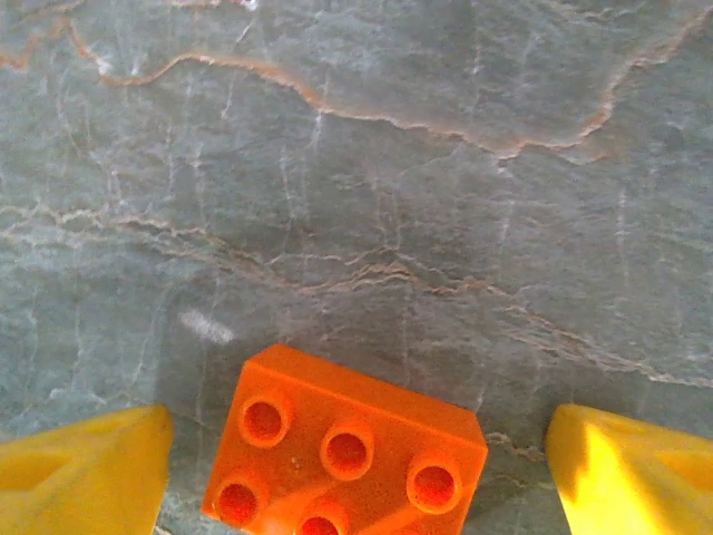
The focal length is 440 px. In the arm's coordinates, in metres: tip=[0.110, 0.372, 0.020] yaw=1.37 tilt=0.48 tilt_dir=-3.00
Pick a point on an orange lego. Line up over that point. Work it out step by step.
Orange lego: pixel (330, 450)
Where the gripper would land: (362, 427)
Gap right in the picture ≈ -0.003 m
Gap up in the picture ≈ 0.001 m
Picture right, in the arm's axes = (cos(yaw), sin(yaw)) = (cos(1.37), sin(1.37)) = (0.199, 0.980)
Picture up, in the arm's axes = (-sin(yaw), cos(yaw)) = (-0.980, 0.199)
Move = gap right · picture right + gap up · picture up = -0.003 · (0.199, 0.980) + 0.001 · (-0.980, 0.199) = (-0.002, -0.003) m
New position = tip + move = (0.110, 0.372) + (-0.002, -0.003) = (0.108, 0.369) m
Length of the move = √((-0.002)² + (-0.003)²) = 0.004 m
Already lined up (within 0.02 m)? 0.004 < 0.02, so yes
